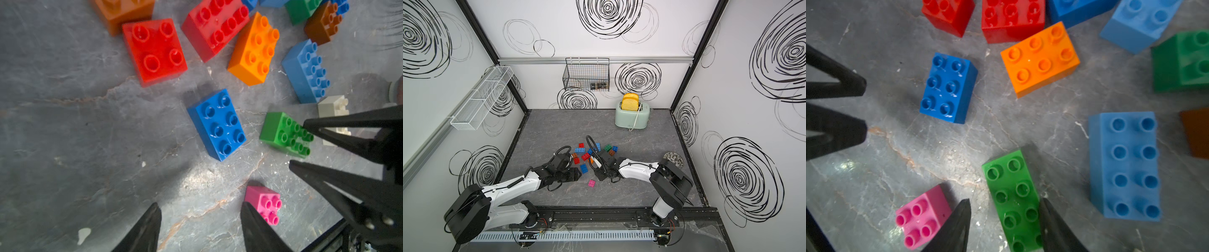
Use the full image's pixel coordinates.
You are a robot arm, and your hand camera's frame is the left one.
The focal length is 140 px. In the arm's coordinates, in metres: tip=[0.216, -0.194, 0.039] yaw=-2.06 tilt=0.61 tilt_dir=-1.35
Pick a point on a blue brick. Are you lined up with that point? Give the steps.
Blue brick: pixel (218, 124)
Where the gripper would land if lowered straight down: (183, 186)
Offset right in the picture ≈ 0.021 m
Offset up in the picture ≈ 0.051 m
Picture right, in the arm's axes = (cos(yaw), sin(yaw)) = (cos(-2.06), sin(-2.06)) = (-0.470, -0.883)
Picture up, in the arm's axes = (-sin(yaw), cos(yaw)) = (0.883, -0.470)
Move = offset right × picture right + offset up × picture up = 0.021 × (-0.470, -0.883) + 0.051 × (0.883, -0.470) = (0.035, -0.043) m
Goal = tip + move = (0.216, -0.194) + (0.035, -0.043) = (0.251, -0.237) m
Distance to move = √(0.035² + (-0.043)²) = 0.055 m
Lined up (within 0.02 m)? 0.055 ≥ 0.02, so no
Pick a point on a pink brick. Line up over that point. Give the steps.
Pink brick: pixel (262, 203)
Where the gripper would land if lowered straight down: (183, 186)
Offset right in the picture ≈ 0.075 m
Offset up in the picture ≈ -0.024 m
Picture right, in the arm's axes = (cos(yaw), sin(yaw)) = (cos(-2.06), sin(-2.06)) = (-0.470, -0.883)
Picture up, in the arm's axes = (-sin(yaw), cos(yaw)) = (0.883, -0.470)
Move = offset right × picture right + offset up × picture up = 0.075 × (-0.470, -0.883) + (-0.024) × (0.883, -0.470) = (-0.056, -0.055) m
Goal = tip + move = (0.216, -0.194) + (-0.056, -0.055) = (0.160, -0.249) m
Distance to move = √((-0.056)² + (-0.055)²) = 0.078 m
Lined up before the move (within 0.02 m)? 0.078 ≥ 0.02, so no
